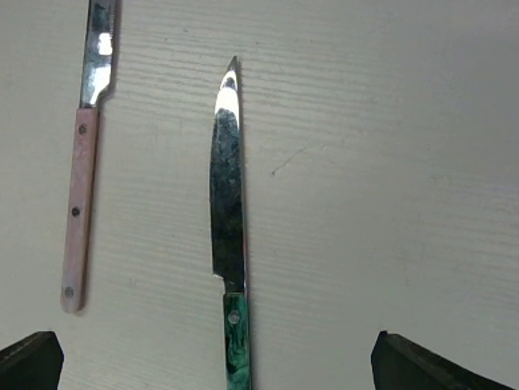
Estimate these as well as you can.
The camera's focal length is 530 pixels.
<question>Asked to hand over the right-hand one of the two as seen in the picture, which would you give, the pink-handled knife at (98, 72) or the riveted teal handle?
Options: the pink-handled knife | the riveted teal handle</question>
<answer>the riveted teal handle</answer>
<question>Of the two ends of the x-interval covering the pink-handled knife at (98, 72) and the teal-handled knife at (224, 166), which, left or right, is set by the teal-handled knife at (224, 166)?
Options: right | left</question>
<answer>right</answer>
